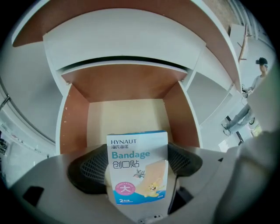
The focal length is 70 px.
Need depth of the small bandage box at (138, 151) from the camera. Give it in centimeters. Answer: I'd estimate 7.2 cm.
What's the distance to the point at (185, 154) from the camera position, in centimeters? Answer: The depth is 4.8 cm.
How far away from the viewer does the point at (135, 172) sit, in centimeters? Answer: Somewhere near 6.8 cm.
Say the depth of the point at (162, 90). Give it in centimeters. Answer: Close to 19.3 cm.
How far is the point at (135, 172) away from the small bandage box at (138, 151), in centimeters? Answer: Approximately 3.3 cm.
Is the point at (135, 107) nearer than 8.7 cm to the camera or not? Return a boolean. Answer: false
